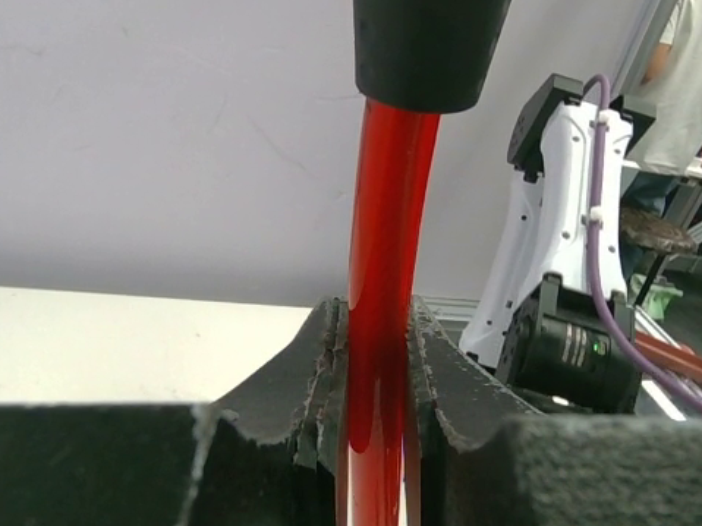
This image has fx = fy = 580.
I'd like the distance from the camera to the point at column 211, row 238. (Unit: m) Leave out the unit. 0.808
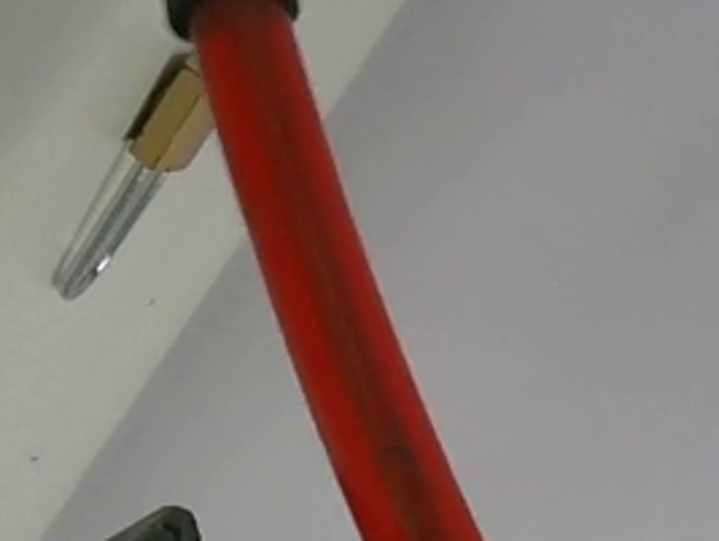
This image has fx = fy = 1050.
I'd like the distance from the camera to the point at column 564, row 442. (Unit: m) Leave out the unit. 0.577
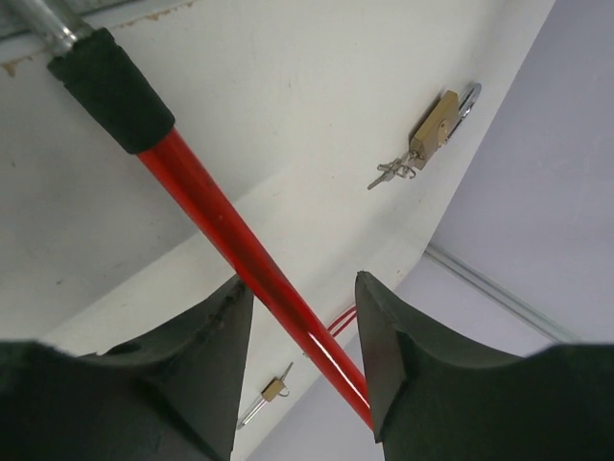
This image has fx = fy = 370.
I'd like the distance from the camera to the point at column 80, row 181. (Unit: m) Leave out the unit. 0.111
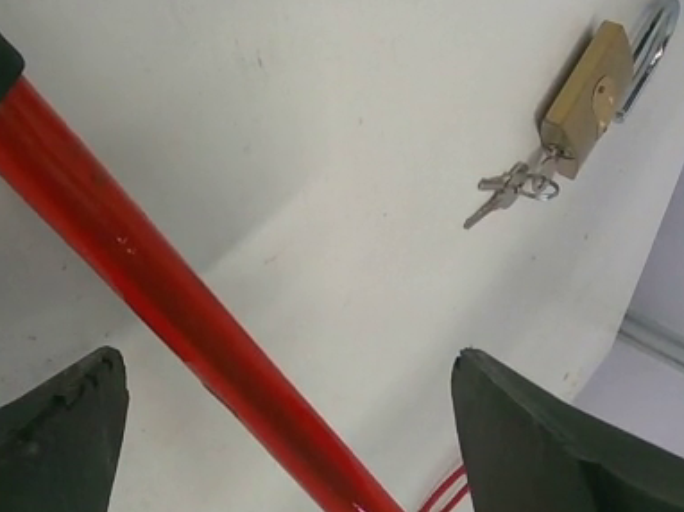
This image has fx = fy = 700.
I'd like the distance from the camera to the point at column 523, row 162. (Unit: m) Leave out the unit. 0.327
